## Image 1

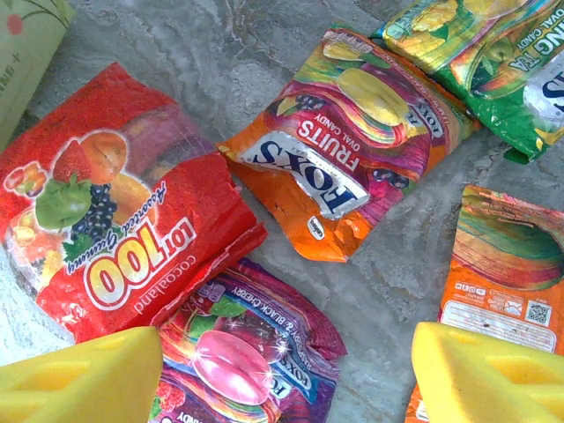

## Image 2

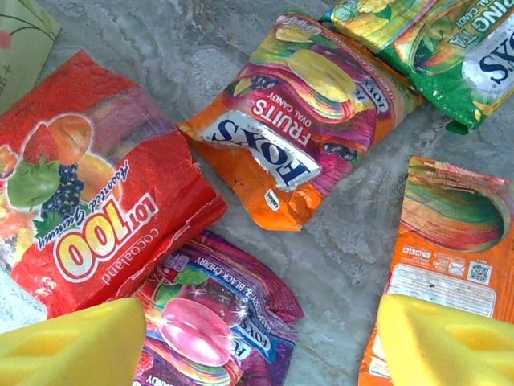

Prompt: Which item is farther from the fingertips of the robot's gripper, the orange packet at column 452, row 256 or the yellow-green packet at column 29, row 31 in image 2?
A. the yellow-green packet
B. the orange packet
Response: A.

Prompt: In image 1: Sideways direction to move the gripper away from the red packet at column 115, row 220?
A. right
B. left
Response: A.

